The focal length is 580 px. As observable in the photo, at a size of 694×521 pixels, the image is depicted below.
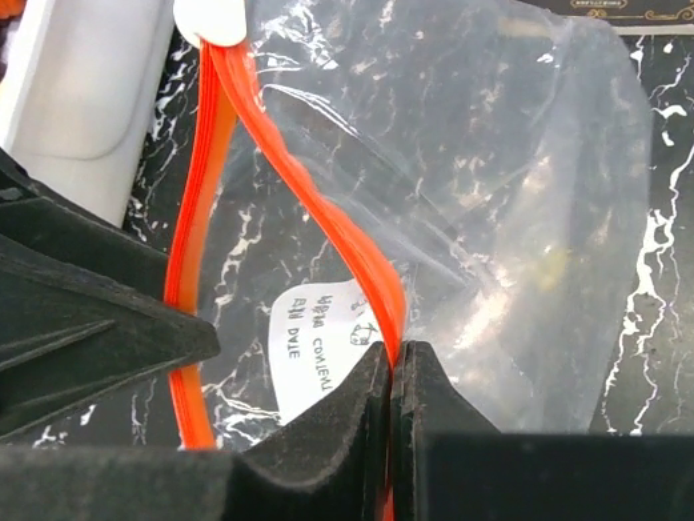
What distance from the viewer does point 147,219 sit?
54.5 cm

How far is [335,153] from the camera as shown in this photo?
0.446 m

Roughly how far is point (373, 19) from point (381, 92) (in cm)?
6.0

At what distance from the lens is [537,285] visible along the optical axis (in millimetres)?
389

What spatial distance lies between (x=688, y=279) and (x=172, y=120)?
453mm

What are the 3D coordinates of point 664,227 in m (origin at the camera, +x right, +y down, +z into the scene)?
(0.212, -0.023, 0.362)

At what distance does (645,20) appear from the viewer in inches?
15.30

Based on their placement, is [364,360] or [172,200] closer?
[364,360]

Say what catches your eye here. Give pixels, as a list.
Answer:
- red-orange zipper [316,193]

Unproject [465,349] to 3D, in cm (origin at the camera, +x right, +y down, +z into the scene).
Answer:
(8.4, 6.3, 39.7)

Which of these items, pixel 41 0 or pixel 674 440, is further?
pixel 41 0

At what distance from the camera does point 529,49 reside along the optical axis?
421 mm

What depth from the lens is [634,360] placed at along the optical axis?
0.353 metres

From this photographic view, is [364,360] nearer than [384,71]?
Yes

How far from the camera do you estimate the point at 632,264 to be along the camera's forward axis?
0.366m

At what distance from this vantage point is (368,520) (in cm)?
9.6

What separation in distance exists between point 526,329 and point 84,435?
39.1cm

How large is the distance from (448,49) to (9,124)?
1.007 feet
